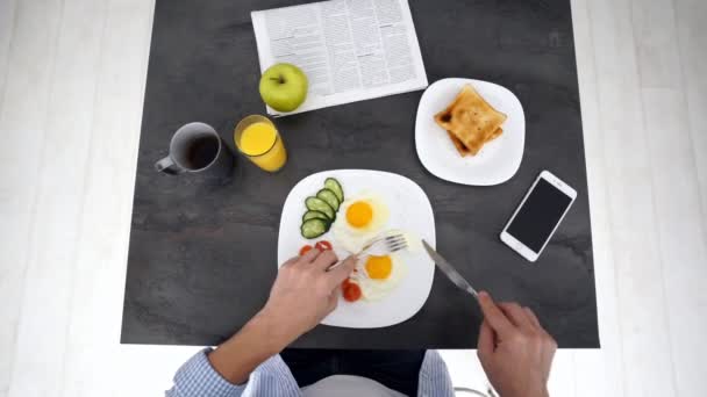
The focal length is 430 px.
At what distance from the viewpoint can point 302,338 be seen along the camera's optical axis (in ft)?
3.16

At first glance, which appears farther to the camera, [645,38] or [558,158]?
[645,38]

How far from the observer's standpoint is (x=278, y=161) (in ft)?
3.29

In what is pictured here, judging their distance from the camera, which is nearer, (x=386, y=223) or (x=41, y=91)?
(x=386, y=223)

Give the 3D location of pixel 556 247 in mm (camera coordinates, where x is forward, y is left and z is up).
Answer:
(1003, -474, -115)

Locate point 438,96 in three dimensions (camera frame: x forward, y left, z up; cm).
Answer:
(106, -21, 25)

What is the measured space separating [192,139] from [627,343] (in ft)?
5.90

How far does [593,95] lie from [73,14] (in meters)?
2.42

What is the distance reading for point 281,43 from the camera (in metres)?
1.09

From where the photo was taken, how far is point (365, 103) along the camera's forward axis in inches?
42.0

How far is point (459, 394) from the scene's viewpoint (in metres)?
1.63

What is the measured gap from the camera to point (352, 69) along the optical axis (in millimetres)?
1077

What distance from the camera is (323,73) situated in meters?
1.07

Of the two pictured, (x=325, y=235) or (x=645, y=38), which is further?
(x=645, y=38)

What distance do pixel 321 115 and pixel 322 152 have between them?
9cm

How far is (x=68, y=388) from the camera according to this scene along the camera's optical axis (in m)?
1.71

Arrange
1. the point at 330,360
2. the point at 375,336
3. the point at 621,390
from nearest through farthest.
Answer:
the point at 375,336
the point at 330,360
the point at 621,390

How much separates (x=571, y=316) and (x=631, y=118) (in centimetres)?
134

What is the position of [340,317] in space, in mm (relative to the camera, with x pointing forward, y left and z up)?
(964, 30, -267)

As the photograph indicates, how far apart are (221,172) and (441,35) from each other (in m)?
0.65

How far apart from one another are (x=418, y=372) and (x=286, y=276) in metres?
0.50

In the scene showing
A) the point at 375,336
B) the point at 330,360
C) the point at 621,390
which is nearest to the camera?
the point at 375,336

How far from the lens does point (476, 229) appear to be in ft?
3.31
